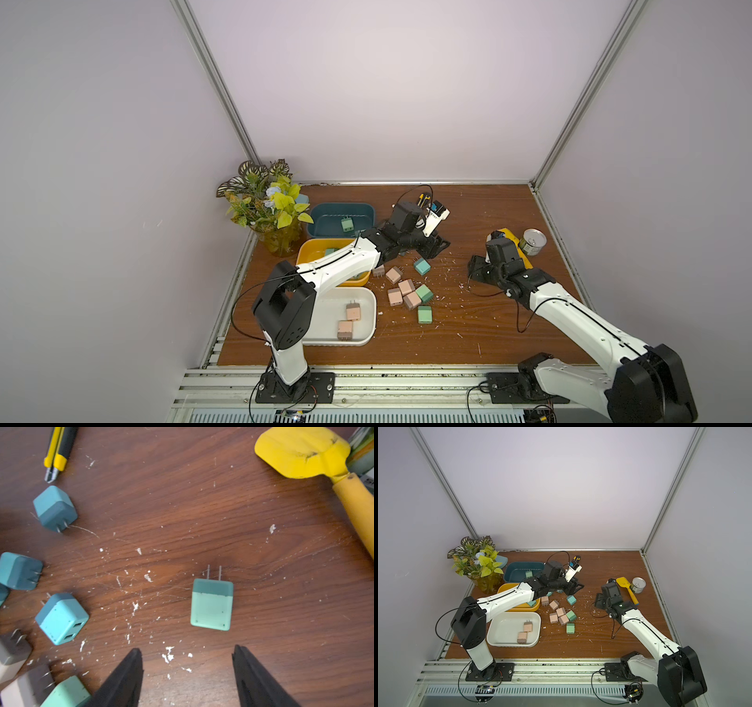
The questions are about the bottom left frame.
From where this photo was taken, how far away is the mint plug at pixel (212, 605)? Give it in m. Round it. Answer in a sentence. The mint plug at pixel (212, 605) sits 0.16 m from the camera.
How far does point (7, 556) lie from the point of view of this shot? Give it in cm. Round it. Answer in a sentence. In camera coordinates, point (7, 556) has a depth of 22 cm.
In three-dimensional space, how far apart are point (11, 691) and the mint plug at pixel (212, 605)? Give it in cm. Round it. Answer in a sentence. As the crow flies, point (11, 691) to the mint plug at pixel (212, 605) is 26 cm.
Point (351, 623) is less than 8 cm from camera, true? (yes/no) no
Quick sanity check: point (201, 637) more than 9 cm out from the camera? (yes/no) yes
